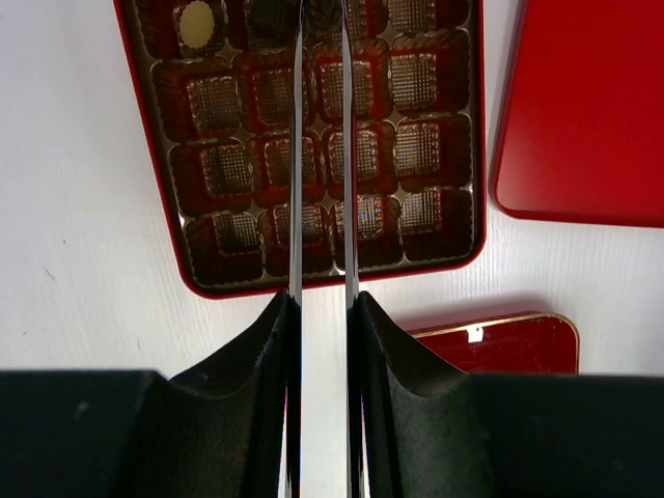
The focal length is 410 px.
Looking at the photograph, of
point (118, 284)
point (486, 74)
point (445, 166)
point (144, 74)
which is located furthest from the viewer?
point (118, 284)

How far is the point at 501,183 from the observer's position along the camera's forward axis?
0.929ft

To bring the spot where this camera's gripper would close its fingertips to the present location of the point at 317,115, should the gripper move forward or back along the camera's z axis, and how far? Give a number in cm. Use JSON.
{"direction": "forward", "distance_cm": 7.8}

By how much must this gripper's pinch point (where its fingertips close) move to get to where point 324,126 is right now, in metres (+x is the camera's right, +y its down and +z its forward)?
(-0.002, -0.089, 0.079)

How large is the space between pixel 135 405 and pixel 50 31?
1.001 feet

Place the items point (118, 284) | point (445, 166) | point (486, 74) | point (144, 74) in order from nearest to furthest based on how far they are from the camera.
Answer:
point (144, 74) → point (445, 166) → point (486, 74) → point (118, 284)

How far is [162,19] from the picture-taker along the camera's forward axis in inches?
8.56

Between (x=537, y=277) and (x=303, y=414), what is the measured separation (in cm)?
21.8

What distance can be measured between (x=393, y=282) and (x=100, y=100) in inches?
9.25

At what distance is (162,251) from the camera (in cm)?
29.3

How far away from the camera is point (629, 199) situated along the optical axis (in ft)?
0.954

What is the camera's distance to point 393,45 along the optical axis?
219mm

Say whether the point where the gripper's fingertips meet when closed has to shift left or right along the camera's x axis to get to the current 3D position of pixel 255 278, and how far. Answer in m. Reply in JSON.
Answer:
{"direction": "left", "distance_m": 0.043}

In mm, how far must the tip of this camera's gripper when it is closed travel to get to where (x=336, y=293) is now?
159

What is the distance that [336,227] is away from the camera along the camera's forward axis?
0.800 ft

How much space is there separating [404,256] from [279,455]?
0.589ft

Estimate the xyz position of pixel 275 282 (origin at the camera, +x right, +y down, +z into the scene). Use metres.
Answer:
(-0.035, 0.019, 0.245)

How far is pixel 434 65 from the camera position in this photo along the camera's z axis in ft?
0.743

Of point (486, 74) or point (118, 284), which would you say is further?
point (118, 284)

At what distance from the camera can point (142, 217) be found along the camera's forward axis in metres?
0.285

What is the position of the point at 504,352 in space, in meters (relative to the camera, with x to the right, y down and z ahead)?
(0.139, 0.081, 0.327)

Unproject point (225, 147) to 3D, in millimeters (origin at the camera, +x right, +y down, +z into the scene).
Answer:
(-61, -59, 231)

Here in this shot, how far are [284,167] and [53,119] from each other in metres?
0.161

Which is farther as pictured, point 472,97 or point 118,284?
point 118,284

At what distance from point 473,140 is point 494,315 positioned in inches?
5.96

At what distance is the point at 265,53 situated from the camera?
0.220 meters

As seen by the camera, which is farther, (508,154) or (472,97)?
(508,154)
